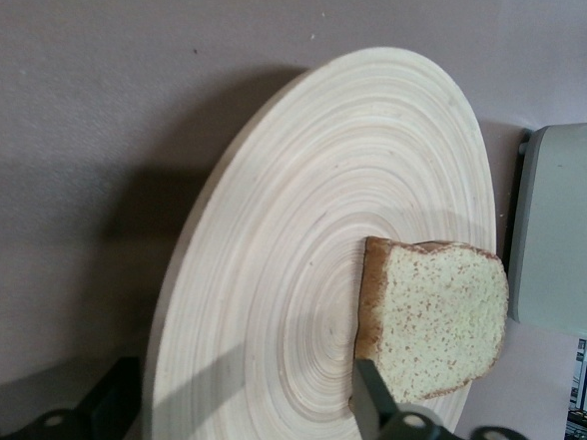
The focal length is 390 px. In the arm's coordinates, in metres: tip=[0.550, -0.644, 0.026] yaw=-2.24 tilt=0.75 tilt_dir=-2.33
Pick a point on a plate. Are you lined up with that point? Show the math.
Plate: at (368, 148)
Spot straight below the gripper: (239, 379)
Offset right in the image: about 0.088 m
Offset up in the image: about 0.101 m
Image right, in the arm's axes = (cos(yaw), sin(yaw)) = (cos(-2.24), sin(-2.24)) = (-0.620, -0.784)
Image up, in the arm's axes = (-sin(yaw), cos(yaw)) = (0.784, -0.620)
Move = offset right * image right + offset up * image up = 0.088 * (-0.620, -0.784) + 0.101 * (0.784, -0.620) = (0.025, -0.132) m
Target = tip + move = (0.550, -0.644) + (0.025, -0.132) = (0.575, -0.776) m
Distance to move = sqrt(0.025^2 + (-0.132)^2) = 0.134 m
Lined up (within 0.02 m)? 0.134 >= 0.02, so no
